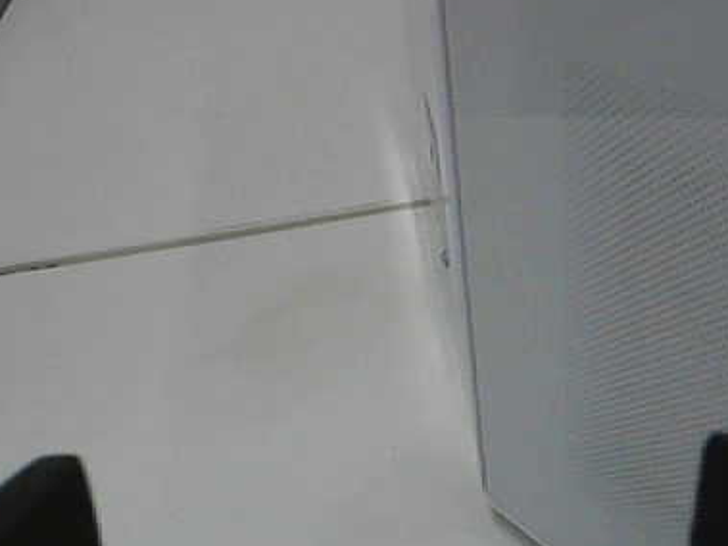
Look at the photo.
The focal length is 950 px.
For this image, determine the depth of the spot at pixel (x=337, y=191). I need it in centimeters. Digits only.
58.8
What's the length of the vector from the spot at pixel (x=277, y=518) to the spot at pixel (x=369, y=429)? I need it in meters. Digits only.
0.058
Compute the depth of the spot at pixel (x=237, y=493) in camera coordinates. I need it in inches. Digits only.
16.0
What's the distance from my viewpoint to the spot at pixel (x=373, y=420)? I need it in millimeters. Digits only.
428
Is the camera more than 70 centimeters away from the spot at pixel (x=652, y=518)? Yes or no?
no
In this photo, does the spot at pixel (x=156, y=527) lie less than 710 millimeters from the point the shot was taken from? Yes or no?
yes
